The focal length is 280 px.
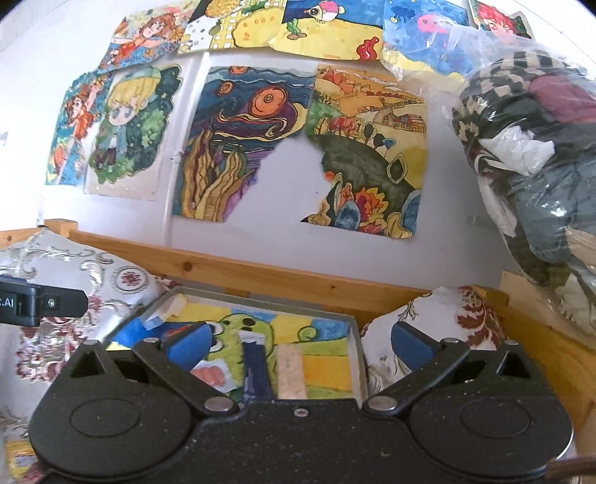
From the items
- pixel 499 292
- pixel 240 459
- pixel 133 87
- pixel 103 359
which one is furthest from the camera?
pixel 133 87

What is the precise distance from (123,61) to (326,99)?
1.953 feet

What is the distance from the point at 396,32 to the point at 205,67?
471 mm

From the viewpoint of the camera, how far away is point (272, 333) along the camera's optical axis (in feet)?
1.549

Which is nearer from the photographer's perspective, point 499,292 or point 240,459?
point 240,459

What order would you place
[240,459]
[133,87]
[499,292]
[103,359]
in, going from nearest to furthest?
[240,459], [103,359], [499,292], [133,87]

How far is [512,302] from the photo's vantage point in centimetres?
45.6

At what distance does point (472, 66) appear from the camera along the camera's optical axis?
1.589 ft

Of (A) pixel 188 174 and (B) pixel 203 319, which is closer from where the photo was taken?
(B) pixel 203 319

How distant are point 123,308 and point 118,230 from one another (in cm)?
29.5

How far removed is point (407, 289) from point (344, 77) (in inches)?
18.43

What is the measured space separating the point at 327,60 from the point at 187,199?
1.458 feet

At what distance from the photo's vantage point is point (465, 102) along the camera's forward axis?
325mm

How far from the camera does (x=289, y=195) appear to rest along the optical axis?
1.834 feet

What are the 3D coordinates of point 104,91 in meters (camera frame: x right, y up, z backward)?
(-0.564, 0.473, -0.540)

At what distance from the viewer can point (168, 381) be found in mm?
61

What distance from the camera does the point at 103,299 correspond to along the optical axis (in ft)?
1.217

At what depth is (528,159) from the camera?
10.22 inches

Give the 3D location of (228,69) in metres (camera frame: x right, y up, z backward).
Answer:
(-0.170, 0.437, -0.525)

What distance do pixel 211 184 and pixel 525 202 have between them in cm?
57.8

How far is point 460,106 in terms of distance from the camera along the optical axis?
34.2cm

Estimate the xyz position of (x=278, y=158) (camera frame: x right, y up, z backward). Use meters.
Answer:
(-0.049, 0.203, -0.549)
